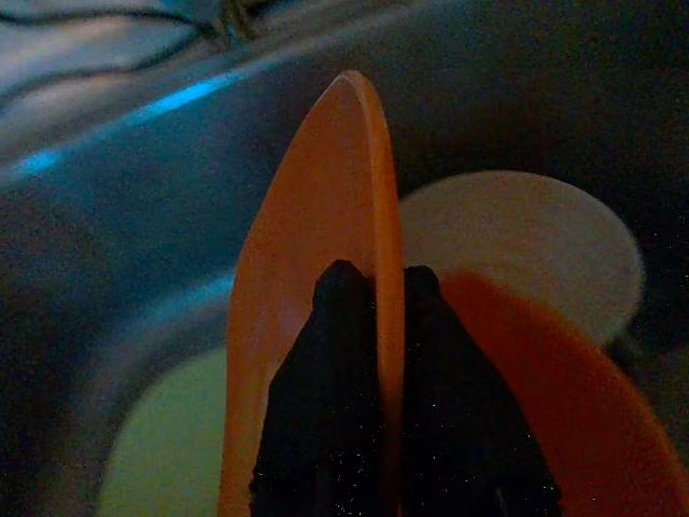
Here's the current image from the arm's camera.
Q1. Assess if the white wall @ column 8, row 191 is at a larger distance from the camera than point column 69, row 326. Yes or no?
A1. I don't see a white wall.

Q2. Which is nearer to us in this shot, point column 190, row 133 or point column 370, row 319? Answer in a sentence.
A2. Between point column 370, row 319 and point column 190, row 133, the nearer to the camera turns out to be point column 370, row 319.

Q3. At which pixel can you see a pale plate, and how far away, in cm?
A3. column 529, row 238, 26.2cm

